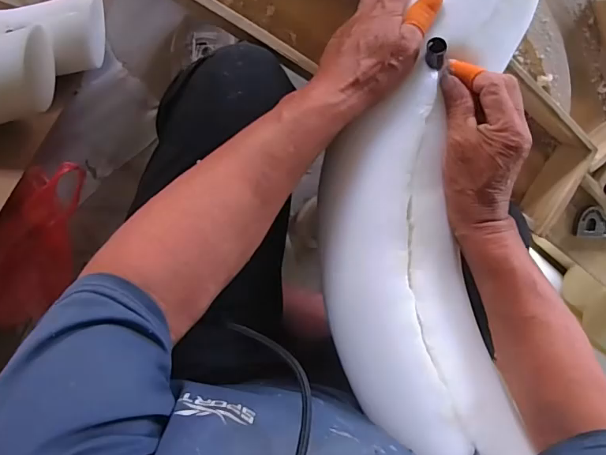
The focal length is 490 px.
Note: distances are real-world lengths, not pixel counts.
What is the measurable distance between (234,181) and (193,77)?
5.15 inches

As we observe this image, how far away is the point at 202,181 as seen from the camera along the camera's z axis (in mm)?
332

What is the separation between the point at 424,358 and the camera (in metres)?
0.372

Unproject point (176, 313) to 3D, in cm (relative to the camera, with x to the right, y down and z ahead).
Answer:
(-9.0, 5.8, 33.0)

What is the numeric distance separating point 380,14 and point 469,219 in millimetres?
183

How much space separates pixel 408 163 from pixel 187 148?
0.594 feet

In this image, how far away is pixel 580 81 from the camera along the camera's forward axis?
0.612 m

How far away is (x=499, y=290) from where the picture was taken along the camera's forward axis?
1.203ft

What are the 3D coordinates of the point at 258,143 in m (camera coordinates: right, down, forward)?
(-0.032, -0.059, 0.340)

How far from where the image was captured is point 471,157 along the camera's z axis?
35.4cm

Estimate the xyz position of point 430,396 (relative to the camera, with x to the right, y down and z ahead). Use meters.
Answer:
(0.101, 0.139, 0.369)

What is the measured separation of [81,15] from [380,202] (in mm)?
581

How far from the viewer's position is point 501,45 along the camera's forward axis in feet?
1.290

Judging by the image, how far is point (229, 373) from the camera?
384mm

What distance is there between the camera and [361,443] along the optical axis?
1.069 ft

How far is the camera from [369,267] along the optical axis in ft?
1.263
